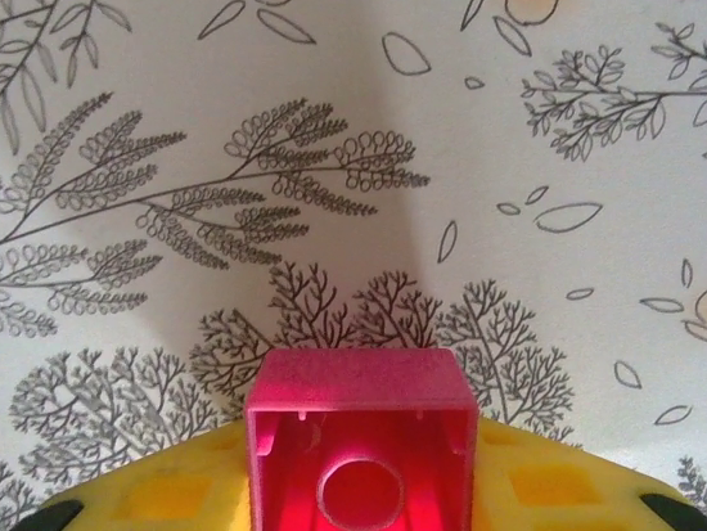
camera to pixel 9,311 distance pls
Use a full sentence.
Pixel 9,311 appears at a camera distance of 9.1 cm.

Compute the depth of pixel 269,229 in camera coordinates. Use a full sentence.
Pixel 269,229 appears at a camera distance of 8.7 cm.

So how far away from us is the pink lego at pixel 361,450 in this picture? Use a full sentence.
From the look of it, the pink lego at pixel 361,450 is 7.5 cm from the camera.

